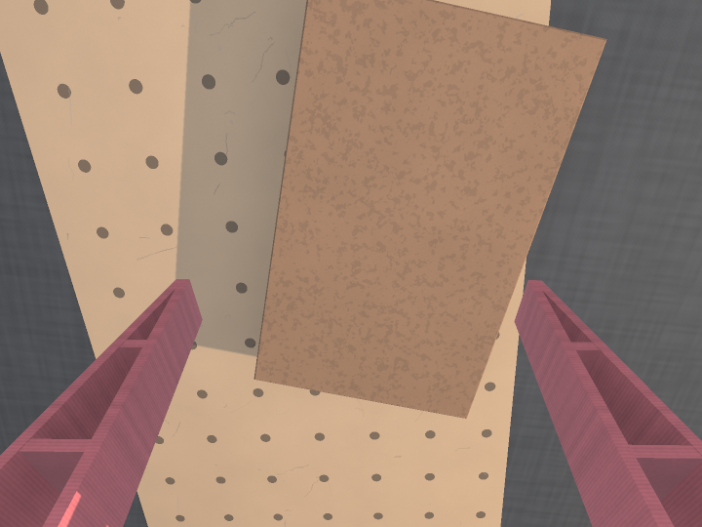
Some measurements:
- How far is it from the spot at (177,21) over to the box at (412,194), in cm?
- 14.0 cm
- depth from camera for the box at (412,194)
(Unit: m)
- 0.196 m
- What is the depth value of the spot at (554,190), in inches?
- 8.8 in
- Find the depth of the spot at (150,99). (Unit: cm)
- 21.3 cm
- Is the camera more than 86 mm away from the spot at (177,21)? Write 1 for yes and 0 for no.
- 1
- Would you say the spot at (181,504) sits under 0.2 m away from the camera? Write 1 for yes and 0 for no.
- 0
